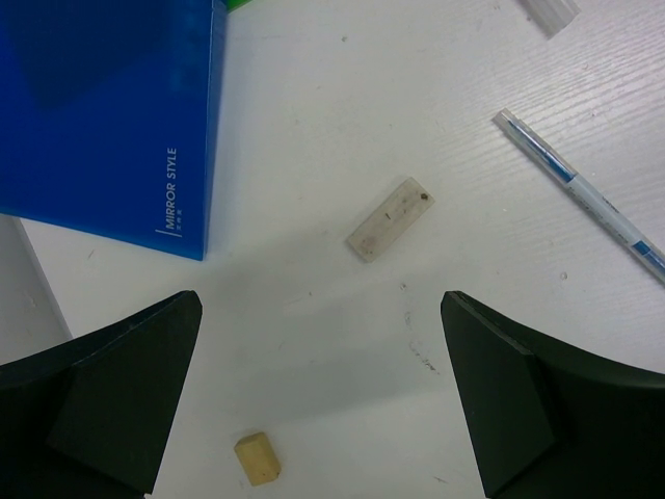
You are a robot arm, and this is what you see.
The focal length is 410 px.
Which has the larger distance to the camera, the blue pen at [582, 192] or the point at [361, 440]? the point at [361, 440]
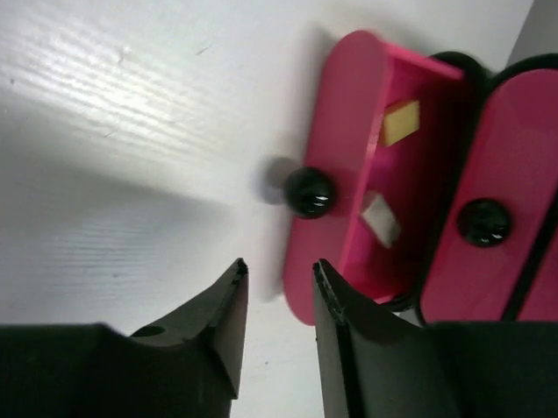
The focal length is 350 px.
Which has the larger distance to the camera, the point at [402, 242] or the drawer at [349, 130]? the point at [402, 242]
